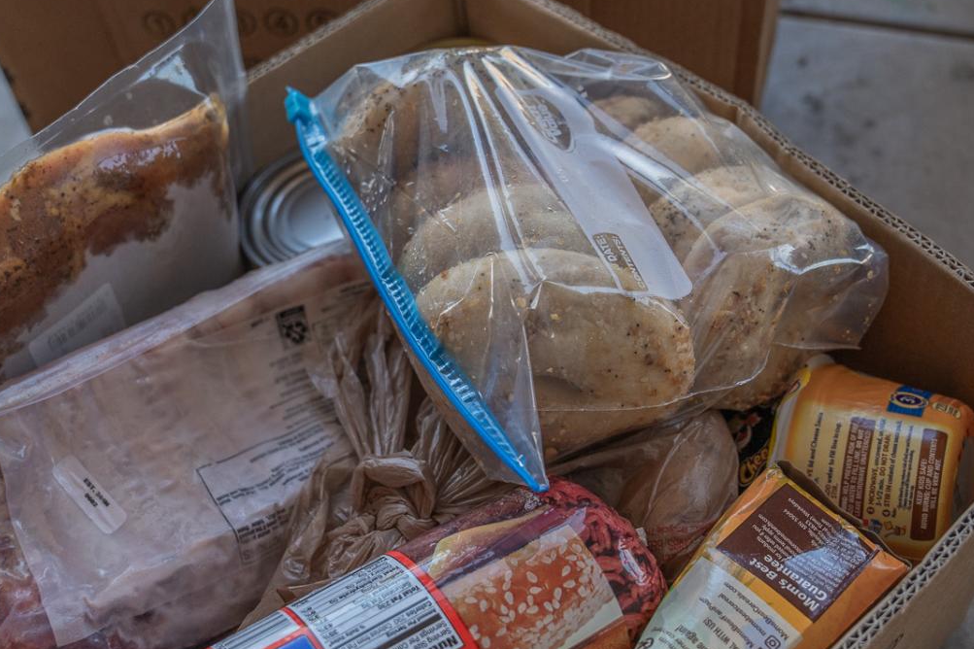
- Need depth of the clear plastic bag at 579,244 from the camera.
Options: 119.5 centimetres | 55.1 centimetres
- 55.1 centimetres
- How wide must the gripper open to fit around the clear plastic bag at 579,244?
Options: 33.2 centimetres | 22.0 centimetres
- 22.0 centimetres
